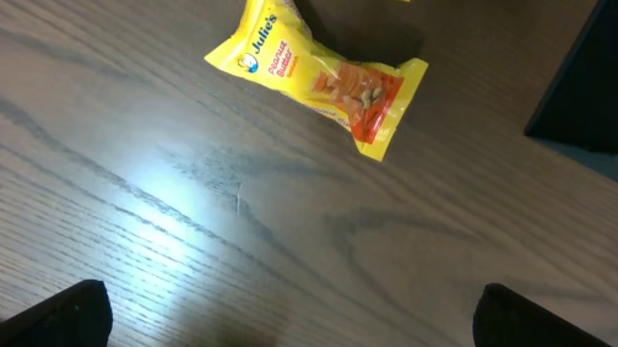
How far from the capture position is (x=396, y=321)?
11.63 inches

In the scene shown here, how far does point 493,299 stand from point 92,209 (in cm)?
25.3

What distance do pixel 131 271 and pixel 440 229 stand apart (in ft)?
0.713

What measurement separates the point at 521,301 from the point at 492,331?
0.037 feet

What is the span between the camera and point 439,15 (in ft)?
0.837

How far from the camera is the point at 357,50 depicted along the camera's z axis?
25.5 centimetres

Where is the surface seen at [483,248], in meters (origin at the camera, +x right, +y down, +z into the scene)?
(0.124, 0.053, 0.290)

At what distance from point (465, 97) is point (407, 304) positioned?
15.1 cm

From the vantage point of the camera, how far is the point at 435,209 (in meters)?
0.281

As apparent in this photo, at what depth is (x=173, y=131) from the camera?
0.256 metres

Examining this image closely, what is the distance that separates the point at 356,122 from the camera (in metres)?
0.240

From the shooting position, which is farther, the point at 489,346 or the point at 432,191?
the point at 432,191

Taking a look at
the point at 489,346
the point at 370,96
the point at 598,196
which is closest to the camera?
the point at 489,346

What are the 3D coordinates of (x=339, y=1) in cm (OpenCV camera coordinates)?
(1.9, -10.8, 24.8)

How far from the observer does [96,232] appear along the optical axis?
0.264 metres

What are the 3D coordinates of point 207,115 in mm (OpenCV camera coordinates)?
(-66, -38, 255)

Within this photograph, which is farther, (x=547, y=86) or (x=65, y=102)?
(x=547, y=86)

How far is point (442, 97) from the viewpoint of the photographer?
0.266 meters

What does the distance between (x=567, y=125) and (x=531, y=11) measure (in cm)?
7.9

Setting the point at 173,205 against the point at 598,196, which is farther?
the point at 598,196

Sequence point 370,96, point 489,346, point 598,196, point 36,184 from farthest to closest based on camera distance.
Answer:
point 598,196
point 36,184
point 370,96
point 489,346

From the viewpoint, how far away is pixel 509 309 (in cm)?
8.4

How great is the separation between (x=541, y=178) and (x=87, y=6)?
1.050ft
